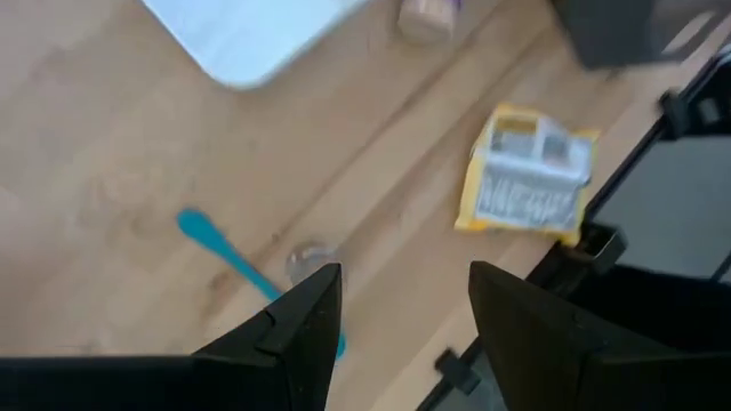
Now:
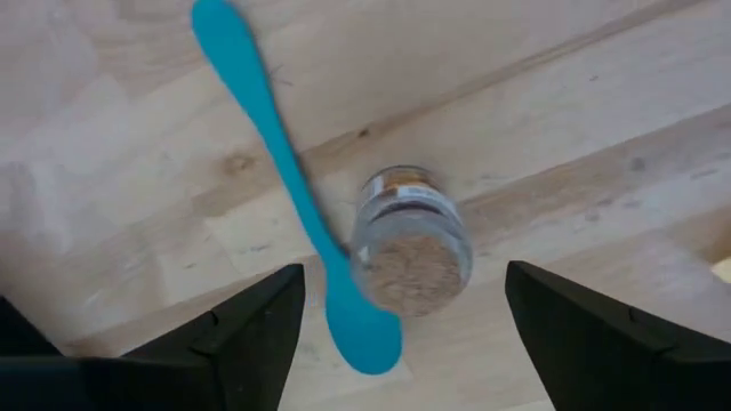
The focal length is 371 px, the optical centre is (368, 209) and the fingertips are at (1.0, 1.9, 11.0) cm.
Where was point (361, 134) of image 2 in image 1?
[275, 237]
